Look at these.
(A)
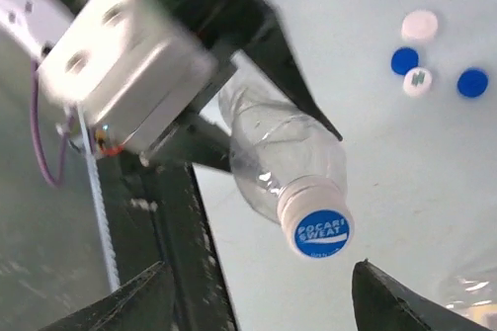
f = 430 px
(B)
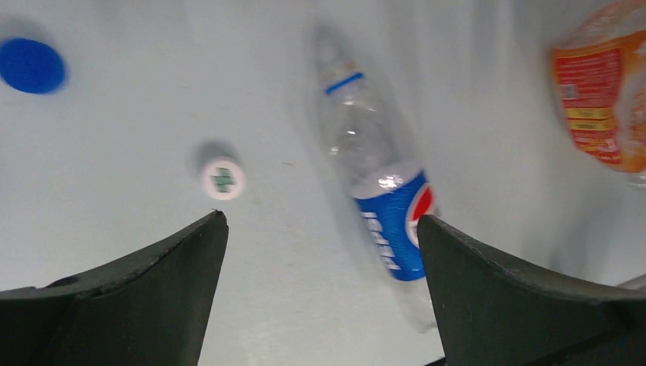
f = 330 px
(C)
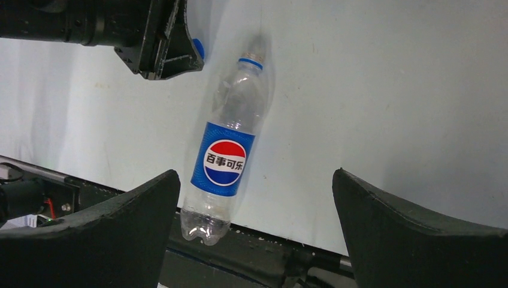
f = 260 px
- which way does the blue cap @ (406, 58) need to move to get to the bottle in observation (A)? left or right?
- left
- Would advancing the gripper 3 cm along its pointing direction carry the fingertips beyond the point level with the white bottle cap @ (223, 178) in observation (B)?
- no
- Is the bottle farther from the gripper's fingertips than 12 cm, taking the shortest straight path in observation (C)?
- yes
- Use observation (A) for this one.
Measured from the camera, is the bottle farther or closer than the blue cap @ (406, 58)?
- closer
